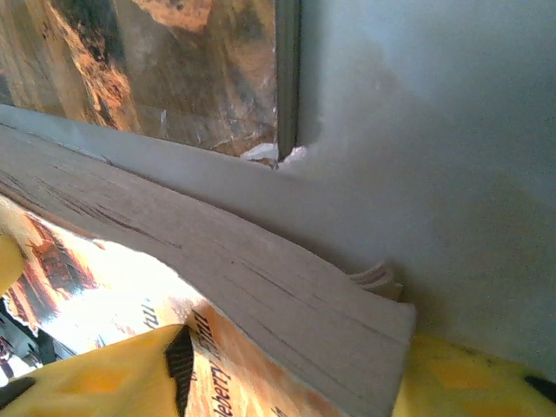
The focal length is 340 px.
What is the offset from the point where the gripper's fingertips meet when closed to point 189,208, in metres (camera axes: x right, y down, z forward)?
(-0.025, -0.036, 0.003)

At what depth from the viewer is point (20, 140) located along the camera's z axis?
0.123m

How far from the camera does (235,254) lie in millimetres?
78

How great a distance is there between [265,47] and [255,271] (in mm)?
45

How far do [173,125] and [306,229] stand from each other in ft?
0.135

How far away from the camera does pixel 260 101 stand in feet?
0.224

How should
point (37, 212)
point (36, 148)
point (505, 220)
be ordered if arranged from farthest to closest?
1. point (36, 148)
2. point (37, 212)
3. point (505, 220)

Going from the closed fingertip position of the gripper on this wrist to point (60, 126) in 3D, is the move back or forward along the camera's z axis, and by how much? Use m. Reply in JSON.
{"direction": "forward", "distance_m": 0.022}

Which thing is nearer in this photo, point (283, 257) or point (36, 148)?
point (283, 257)

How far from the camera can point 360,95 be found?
6.5 centimetres

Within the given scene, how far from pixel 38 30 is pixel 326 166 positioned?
83 millimetres

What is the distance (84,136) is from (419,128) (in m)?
0.103

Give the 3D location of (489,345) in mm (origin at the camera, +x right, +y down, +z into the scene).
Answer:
(48, 30, 76)

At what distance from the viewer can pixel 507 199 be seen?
0.200 feet

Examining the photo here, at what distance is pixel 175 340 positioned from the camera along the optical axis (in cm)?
8.0

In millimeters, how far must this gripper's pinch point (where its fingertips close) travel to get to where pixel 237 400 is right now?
23

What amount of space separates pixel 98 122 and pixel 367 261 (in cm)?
8.1

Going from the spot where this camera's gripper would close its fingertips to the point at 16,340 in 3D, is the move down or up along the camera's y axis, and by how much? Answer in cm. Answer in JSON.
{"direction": "down", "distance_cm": 6.8}

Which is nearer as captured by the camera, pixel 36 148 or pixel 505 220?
pixel 505 220

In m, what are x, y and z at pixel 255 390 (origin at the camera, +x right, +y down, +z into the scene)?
(-0.006, 0.046, 0.088)

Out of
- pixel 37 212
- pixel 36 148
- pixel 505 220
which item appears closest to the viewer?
pixel 505 220

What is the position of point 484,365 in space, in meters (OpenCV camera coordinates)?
(0.041, 0.030, 0.067)

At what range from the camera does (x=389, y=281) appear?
78 millimetres

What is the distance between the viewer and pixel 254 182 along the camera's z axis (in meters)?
0.087

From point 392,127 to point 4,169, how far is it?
0.111 metres

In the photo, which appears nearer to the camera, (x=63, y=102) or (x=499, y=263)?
(x=499, y=263)

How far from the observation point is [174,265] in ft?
0.241
